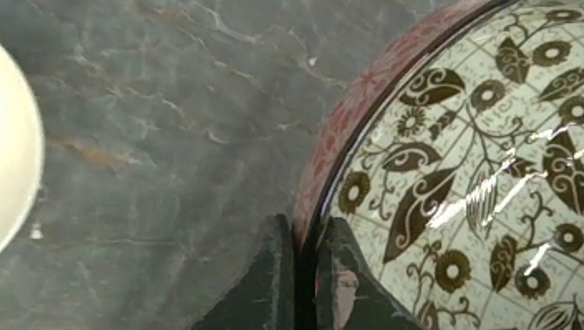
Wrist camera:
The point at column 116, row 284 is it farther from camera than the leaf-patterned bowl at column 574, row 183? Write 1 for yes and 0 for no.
1

